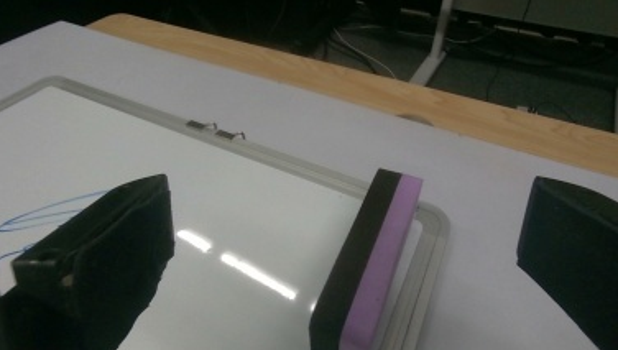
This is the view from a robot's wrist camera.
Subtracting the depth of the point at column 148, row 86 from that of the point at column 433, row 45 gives 48.8 in.
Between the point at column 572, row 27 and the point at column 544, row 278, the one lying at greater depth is the point at column 572, row 27.
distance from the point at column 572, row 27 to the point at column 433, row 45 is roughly 20.7 in
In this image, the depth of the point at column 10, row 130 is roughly 13.3 in.
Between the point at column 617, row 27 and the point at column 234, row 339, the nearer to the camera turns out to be the point at column 234, row 339.
